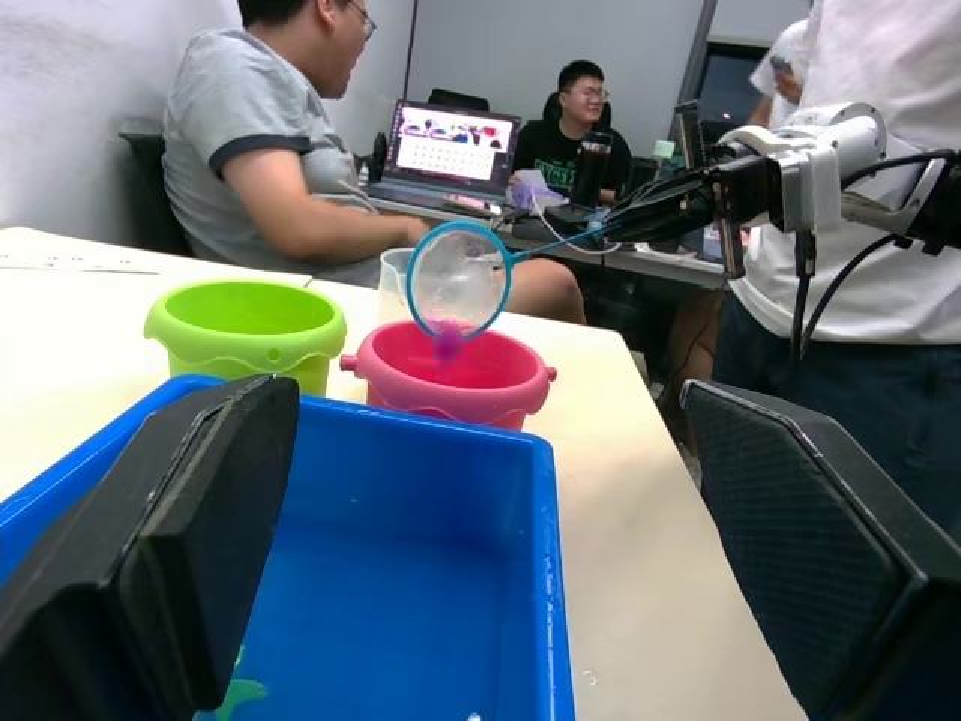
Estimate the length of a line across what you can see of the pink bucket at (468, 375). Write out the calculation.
Actual size: about 12.3 cm
Edges: (351, 356), (548, 388)
Apparent size = sqrt((548 - 351)^2 + (388 - 356)^2) = 200 px
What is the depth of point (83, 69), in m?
0.879
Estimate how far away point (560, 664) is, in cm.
18.1
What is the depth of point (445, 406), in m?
0.326
